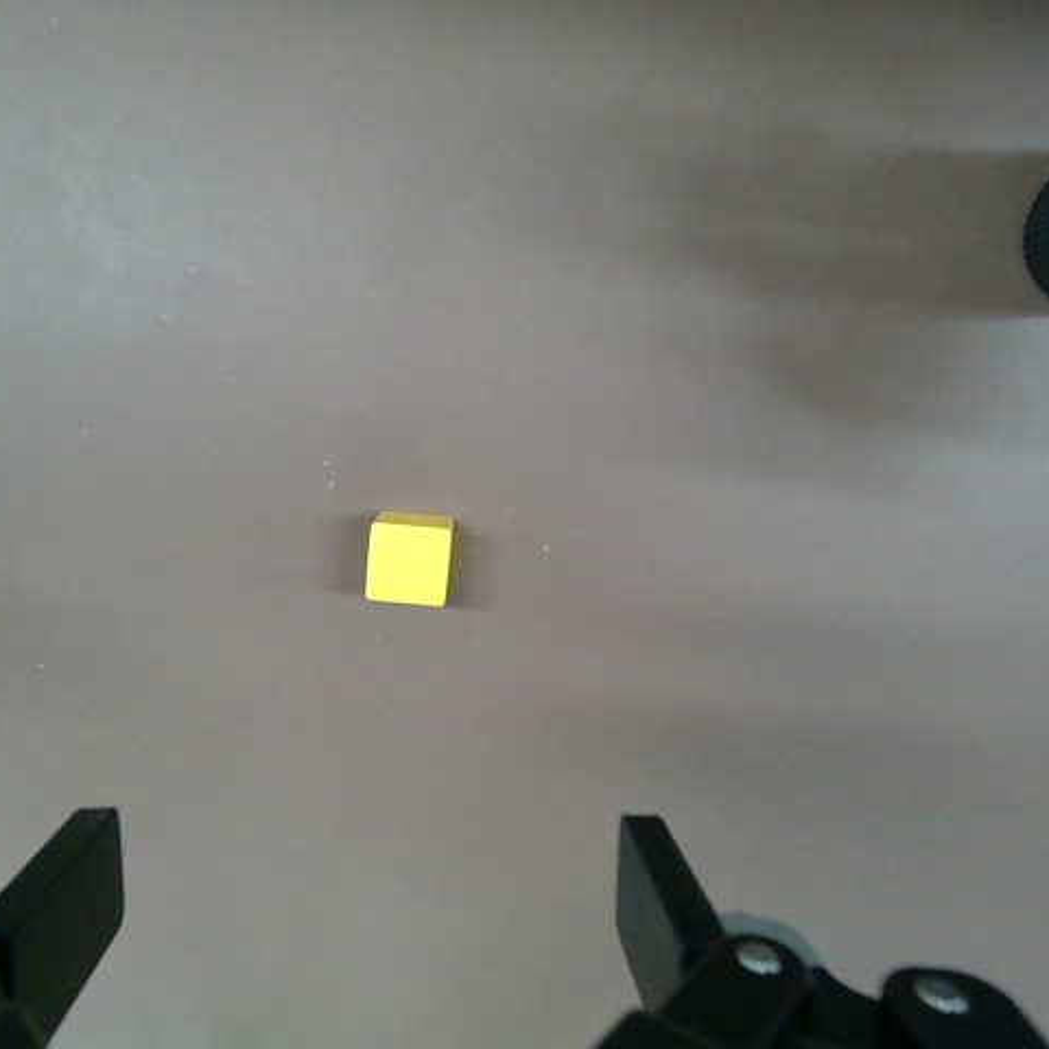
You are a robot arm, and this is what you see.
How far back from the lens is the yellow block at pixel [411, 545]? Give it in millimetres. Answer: 522 mm.
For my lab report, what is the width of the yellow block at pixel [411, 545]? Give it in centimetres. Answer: 5.0 cm.
